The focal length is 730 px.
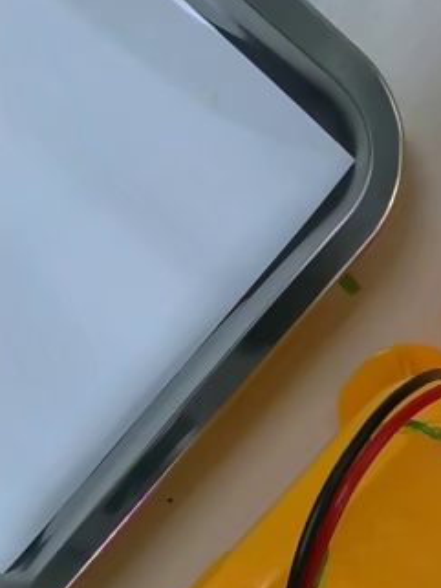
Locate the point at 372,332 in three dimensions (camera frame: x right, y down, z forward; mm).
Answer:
(56, 14, 263)

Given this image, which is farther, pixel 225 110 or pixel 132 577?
pixel 132 577

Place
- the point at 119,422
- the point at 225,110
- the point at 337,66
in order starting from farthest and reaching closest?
1. the point at 119,422
2. the point at 225,110
3. the point at 337,66

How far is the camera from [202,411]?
9.76 inches

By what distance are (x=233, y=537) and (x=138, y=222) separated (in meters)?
0.13

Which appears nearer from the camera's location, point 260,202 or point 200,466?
point 260,202

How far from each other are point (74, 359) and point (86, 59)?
0.10m

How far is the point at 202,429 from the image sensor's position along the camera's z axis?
249mm

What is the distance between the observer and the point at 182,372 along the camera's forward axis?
0.27m

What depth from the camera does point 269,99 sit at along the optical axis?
0.24 meters

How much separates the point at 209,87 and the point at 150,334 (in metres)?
0.09

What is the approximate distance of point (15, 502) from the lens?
0.944 feet

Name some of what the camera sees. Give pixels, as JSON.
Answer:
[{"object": "cable", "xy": [315, 541]}]

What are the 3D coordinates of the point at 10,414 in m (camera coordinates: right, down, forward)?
(-0.080, 0.047, 0.281)

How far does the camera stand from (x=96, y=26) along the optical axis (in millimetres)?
253

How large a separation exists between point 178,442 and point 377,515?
86 mm

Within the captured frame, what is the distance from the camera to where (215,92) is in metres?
0.25

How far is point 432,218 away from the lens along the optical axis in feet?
0.83
